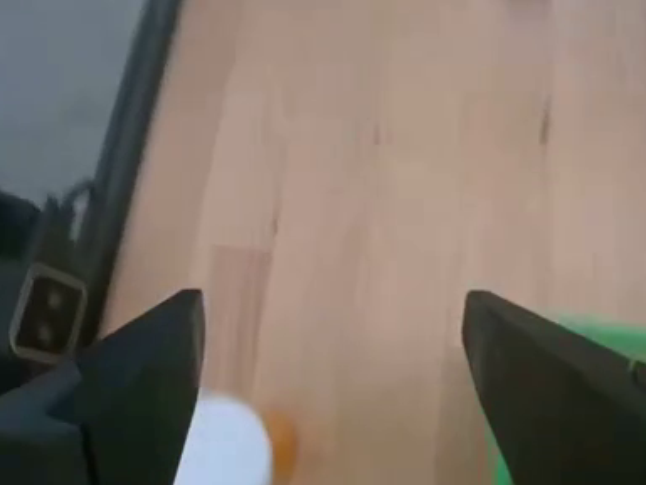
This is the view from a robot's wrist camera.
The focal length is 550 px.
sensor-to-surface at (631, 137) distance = 27.9 cm.
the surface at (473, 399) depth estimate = 25.6 cm.
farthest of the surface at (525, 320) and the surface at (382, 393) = The surface at (382, 393).
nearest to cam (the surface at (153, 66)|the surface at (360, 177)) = The surface at (360, 177).
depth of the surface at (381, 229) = 28.8 cm.
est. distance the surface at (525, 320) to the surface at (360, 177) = 21.6 cm.
